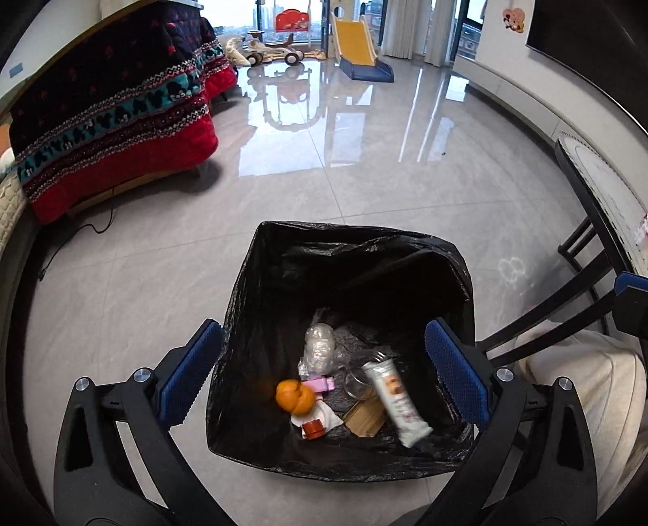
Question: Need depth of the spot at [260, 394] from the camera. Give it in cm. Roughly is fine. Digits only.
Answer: 33

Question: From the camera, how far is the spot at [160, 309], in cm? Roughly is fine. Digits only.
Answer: 51

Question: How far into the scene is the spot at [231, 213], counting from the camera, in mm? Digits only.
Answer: 686

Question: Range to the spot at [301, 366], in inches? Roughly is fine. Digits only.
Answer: 17

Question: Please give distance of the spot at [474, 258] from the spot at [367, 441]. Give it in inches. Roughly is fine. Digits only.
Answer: 22

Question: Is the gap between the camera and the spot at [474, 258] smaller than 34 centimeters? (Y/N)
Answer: N

